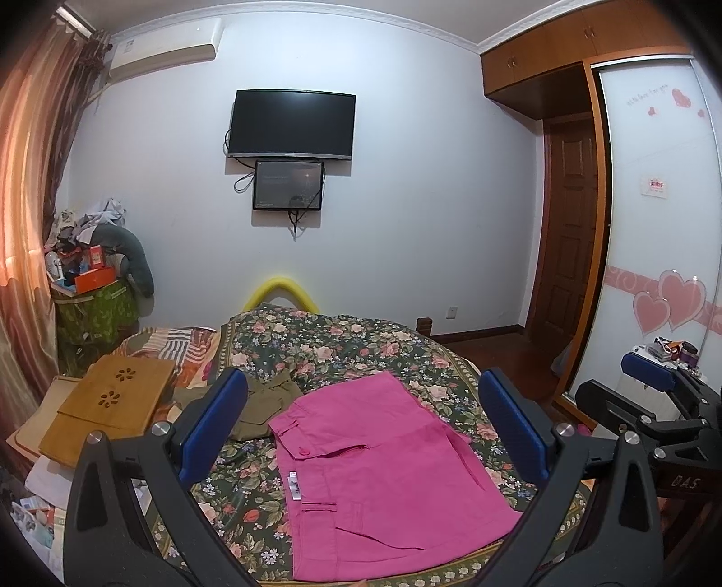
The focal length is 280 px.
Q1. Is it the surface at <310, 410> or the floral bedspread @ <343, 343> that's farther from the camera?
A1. the floral bedspread @ <343, 343>

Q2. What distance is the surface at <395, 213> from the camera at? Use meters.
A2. 1.741 m

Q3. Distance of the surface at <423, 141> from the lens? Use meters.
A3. 1.653 m

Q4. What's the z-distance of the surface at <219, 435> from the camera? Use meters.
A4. 0.085 m

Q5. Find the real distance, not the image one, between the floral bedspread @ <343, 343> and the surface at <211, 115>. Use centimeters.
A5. 153.3 cm

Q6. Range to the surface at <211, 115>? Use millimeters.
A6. 1241 mm

